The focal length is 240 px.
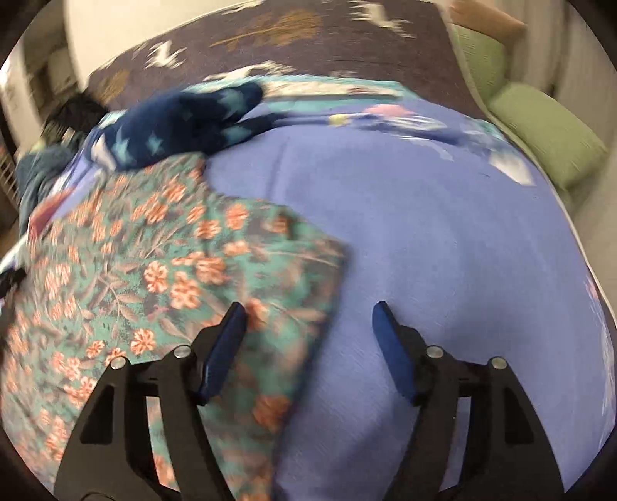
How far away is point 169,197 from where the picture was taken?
179 millimetres

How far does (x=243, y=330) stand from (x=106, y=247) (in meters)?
0.158

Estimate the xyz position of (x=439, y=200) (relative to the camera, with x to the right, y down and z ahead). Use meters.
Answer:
(0.106, -0.036, 0.169)

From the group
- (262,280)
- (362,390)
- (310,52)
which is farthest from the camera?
(310,52)

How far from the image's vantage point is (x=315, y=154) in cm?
21.2

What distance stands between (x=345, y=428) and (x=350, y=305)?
0.063 metres

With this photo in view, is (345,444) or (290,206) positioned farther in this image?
(290,206)

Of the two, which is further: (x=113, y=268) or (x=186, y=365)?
(x=113, y=268)

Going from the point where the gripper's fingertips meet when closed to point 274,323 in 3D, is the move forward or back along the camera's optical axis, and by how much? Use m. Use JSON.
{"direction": "back", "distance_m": 0.024}

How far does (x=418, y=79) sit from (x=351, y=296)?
2.753ft

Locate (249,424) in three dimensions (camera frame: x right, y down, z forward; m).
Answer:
(-0.025, 0.076, 0.077)

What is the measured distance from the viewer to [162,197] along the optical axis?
18.0 cm

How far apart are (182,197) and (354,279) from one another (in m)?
0.152

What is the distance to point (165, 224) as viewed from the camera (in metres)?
0.162

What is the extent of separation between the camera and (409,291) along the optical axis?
0.123 m

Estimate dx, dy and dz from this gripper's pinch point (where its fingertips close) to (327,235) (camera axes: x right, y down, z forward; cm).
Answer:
(1.1, -4.2, 1.7)

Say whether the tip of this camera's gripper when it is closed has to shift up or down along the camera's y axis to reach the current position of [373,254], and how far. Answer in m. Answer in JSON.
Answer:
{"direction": "up", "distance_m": 0.031}

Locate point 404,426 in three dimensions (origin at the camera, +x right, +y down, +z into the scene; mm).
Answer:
(44, 83, 78)

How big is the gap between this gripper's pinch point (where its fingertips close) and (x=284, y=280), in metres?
0.025

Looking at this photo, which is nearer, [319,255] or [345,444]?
[345,444]

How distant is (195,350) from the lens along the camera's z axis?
75mm

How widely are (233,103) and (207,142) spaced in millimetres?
74

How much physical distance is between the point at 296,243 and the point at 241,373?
0.075m

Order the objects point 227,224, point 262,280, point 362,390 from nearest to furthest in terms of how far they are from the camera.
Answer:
point 362,390 < point 262,280 < point 227,224

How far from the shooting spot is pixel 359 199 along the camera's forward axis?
0.558 ft

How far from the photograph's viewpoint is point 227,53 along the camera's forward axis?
2.190ft

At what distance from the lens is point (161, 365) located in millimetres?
63
